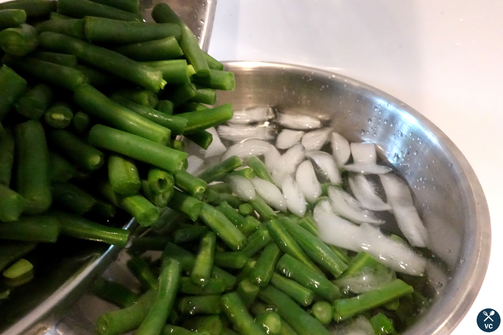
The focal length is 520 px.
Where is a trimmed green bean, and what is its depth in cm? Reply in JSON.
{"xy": [103, 59], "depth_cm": 19.9}
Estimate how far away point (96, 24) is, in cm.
19.6
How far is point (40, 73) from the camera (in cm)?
19.4
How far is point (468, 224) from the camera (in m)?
0.226
